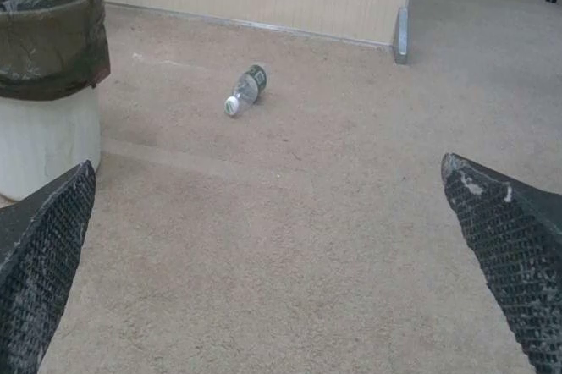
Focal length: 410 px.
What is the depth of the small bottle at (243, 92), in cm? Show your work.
True size ≈ 13.5 cm
Opposite edges: (228, 114), (262, 68)
Size in pixels = √((262 − 228)² + (114 − 68)²) = 57 px
Distance from the camera = focal length × true size ÷ size in pixels = 410 × 13.5 ÷ 57 = 97.1 cm
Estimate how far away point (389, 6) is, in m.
1.378
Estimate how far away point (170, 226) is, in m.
0.645
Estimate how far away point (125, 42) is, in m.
1.277
